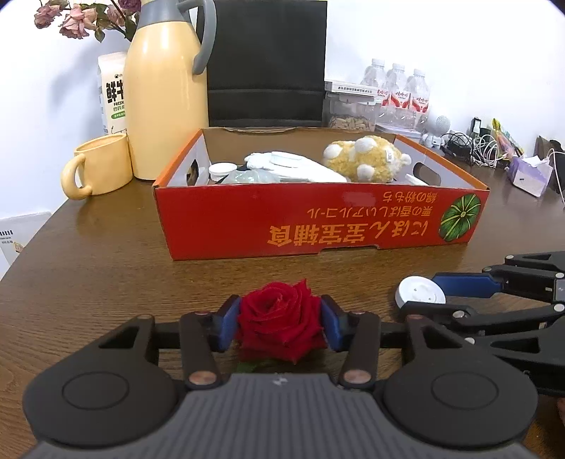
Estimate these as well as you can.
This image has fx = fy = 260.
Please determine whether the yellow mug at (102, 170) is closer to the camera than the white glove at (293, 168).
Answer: No.
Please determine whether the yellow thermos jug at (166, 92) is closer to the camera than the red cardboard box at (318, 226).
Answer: No.
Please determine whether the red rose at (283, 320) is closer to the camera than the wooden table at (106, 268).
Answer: Yes.
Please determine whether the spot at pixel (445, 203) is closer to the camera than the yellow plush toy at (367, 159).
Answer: Yes.
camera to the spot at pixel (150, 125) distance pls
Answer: Roughly 12.9in.
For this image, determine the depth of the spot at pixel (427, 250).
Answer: Roughly 9.6in.
